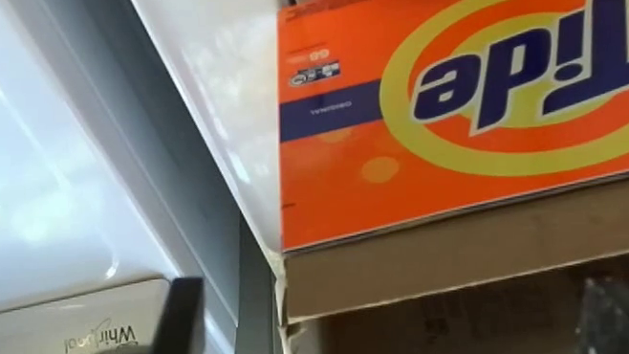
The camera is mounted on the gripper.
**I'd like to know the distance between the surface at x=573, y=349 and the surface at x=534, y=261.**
4.4 in.

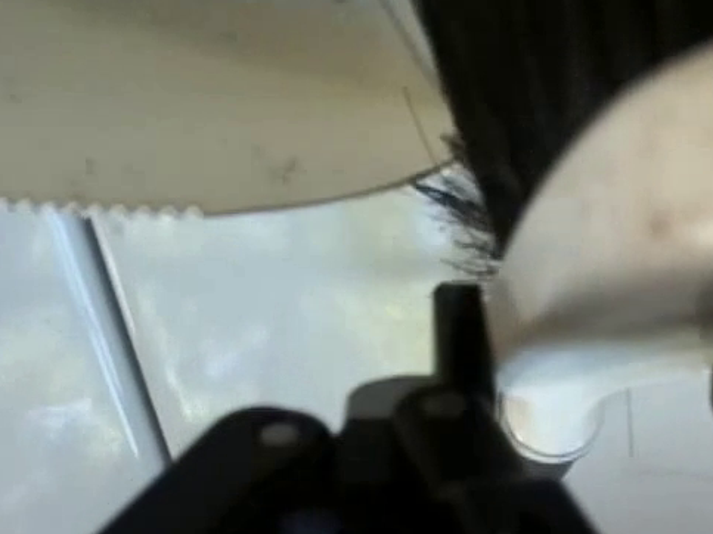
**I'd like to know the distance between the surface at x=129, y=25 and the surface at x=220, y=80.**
0.9 in.

